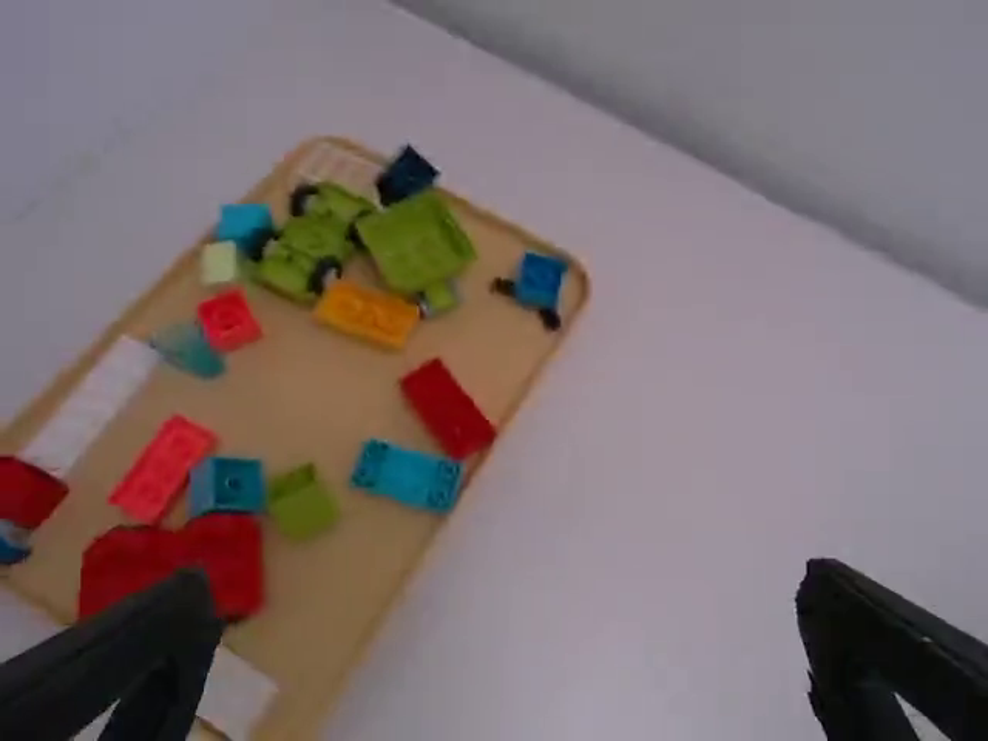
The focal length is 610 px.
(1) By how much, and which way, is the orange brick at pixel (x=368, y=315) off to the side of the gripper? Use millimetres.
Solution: Left by 96 millimetres.
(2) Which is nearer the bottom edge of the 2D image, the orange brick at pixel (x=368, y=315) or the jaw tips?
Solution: The jaw tips.
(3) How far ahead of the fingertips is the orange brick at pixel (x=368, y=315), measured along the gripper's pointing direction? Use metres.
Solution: 0.321 metres.
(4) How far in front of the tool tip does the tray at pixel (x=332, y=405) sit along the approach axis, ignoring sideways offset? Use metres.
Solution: 0.285 metres.
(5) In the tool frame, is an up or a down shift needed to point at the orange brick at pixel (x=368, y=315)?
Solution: Down.
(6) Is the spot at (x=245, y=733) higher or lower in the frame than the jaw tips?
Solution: Lower.
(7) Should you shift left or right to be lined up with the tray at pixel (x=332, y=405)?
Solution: Left.
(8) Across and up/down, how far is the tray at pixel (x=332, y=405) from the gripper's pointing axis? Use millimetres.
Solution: Left by 118 millimetres and down by 123 millimetres.
